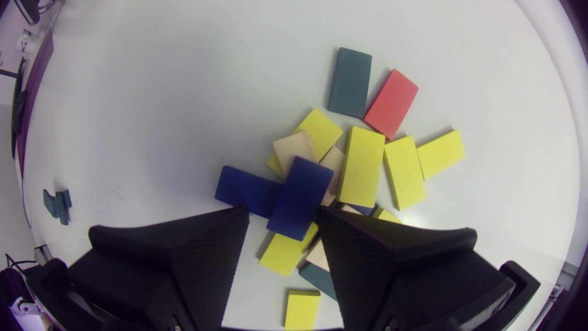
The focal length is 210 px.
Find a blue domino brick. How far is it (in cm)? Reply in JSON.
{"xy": [309, 176], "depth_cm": 10.4}
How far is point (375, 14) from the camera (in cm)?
11.6
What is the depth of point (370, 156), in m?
0.109
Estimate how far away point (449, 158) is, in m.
0.107
